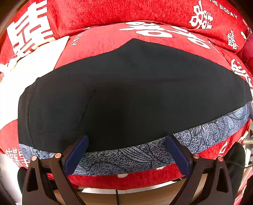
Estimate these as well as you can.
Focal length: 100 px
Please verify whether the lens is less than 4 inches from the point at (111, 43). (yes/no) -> No
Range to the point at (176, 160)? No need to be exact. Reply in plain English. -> Seen from the camera, the point at (176, 160) lies at a depth of 3 inches.
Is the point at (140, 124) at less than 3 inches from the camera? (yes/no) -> No
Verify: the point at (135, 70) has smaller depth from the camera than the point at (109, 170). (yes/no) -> No
